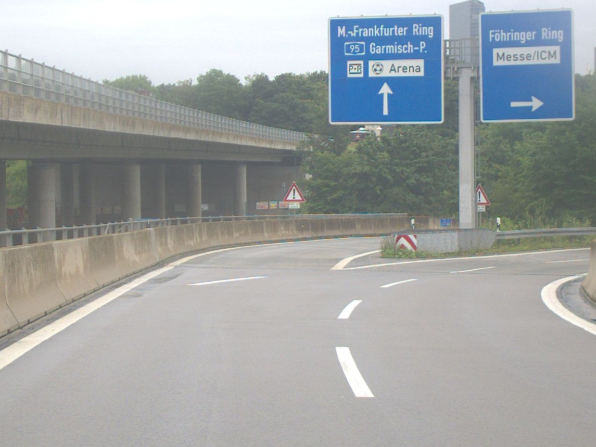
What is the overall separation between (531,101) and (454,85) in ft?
10.4

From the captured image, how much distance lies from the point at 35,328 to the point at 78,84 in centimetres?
3566

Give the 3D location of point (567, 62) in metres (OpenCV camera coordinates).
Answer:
(10.47, -6.24, 70.01)

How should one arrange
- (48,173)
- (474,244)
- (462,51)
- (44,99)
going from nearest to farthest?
(44,99) < (474,244) < (462,51) < (48,173)

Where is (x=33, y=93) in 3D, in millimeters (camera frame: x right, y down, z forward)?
(-6873, -3363, 46061)

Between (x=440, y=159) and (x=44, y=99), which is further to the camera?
(x=440, y=159)

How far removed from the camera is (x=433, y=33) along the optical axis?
7154 cm

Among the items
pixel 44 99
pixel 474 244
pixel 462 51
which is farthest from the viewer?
pixel 462 51

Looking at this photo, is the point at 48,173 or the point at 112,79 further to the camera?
the point at 48,173

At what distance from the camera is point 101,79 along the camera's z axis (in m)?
62.2

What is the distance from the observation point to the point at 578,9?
69780 millimetres

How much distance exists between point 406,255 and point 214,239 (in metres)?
8.99

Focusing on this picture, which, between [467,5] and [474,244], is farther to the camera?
[467,5]

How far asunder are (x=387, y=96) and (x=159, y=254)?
26.1 m

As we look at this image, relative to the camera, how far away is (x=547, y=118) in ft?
231

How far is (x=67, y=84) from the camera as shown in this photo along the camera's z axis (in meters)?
55.2

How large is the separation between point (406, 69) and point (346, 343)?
5133 centimetres

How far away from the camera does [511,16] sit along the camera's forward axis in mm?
70595

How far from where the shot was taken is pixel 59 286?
87.1ft

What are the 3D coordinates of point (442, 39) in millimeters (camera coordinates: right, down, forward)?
(5768, -7277, 71458)

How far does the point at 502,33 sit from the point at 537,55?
164 cm

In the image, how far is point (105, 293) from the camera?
3230 centimetres

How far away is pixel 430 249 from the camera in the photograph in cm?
6346
